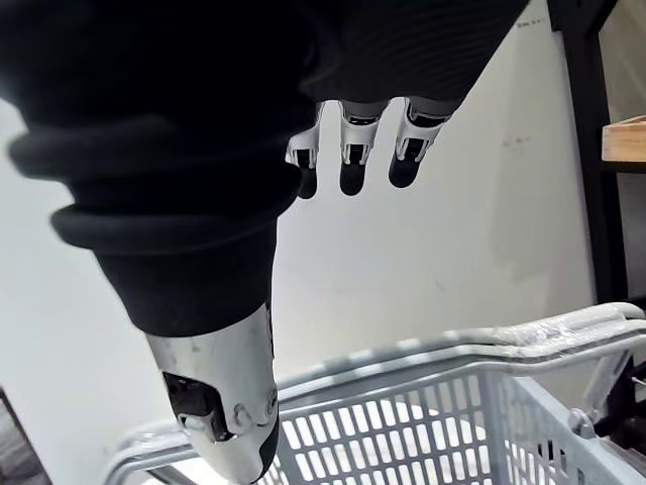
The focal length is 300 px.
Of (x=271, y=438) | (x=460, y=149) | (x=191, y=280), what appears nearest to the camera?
(x=191, y=280)

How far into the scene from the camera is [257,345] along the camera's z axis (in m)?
0.08

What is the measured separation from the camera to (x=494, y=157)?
59.8cm

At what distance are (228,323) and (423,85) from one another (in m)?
0.08

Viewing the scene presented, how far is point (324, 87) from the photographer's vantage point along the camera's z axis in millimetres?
70

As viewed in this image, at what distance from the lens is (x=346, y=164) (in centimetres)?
17.7

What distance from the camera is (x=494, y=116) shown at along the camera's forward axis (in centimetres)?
57.6

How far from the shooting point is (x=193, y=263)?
0.06m

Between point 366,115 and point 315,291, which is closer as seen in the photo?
point 366,115

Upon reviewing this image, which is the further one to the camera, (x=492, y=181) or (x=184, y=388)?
(x=492, y=181)

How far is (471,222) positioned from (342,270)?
28.9 centimetres

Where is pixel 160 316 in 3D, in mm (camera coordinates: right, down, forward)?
(-33, 13, 65)

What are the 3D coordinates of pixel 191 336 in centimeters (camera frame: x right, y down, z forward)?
(-2.7, 1.9, 6.8)

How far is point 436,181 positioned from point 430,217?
0.08 metres

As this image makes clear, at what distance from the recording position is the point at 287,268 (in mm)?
643

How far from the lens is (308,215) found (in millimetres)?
636

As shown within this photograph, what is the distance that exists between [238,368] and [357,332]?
0.66 metres
